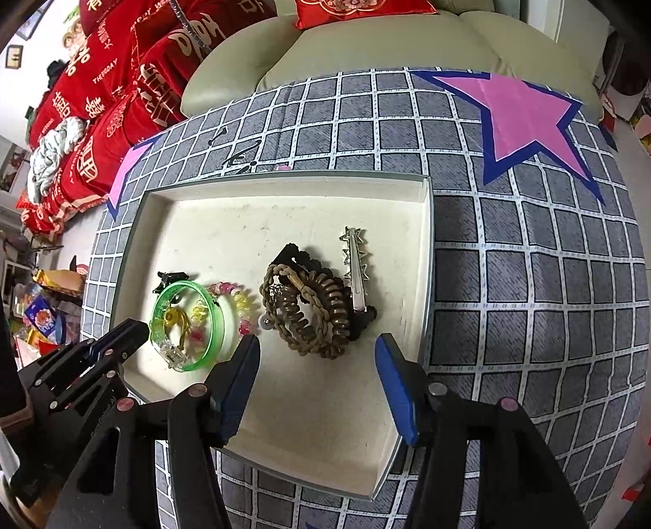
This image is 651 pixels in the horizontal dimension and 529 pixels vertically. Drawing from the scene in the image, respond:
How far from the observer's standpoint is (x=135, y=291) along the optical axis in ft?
0.766

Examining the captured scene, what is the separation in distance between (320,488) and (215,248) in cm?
21.0

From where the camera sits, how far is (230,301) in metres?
0.200

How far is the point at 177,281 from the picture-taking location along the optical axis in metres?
0.198

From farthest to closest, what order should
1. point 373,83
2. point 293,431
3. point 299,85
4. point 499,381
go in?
point 299,85
point 373,83
point 293,431
point 499,381

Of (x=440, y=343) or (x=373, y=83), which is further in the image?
(x=373, y=83)

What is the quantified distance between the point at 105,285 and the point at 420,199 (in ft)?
1.334

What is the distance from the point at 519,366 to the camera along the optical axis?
133 mm

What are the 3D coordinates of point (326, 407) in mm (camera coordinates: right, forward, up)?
(2, 161, -100)

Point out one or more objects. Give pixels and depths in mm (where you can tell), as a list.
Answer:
- silver star hair clip (356, 273): 172 mm
- cream tray (428, 256): 142 mm
- braided brown bracelets (319, 308)
- grey checked cloth (533, 282): 144 mm

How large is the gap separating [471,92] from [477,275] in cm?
20.1

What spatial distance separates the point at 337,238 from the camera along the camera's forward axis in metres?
0.192

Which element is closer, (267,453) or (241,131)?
(267,453)

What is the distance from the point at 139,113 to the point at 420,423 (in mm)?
1107

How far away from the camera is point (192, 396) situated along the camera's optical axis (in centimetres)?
7.0

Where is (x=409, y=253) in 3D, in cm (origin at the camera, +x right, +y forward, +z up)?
(5.9, 17.5, 0.8)

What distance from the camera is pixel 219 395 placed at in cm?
7.4

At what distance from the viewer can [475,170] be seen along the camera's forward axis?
0.581 feet
